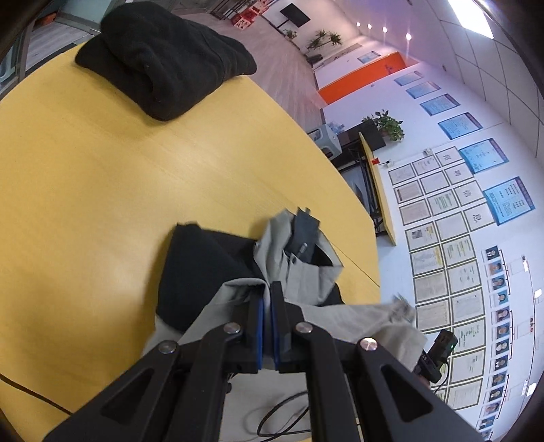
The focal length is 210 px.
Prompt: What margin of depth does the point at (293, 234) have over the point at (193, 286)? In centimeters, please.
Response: 16.3 cm.

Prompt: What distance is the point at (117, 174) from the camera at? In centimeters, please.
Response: 22.7 cm.

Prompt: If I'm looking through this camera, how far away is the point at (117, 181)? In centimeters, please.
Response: 22.6 cm.

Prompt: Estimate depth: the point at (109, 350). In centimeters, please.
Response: 16.3 cm.

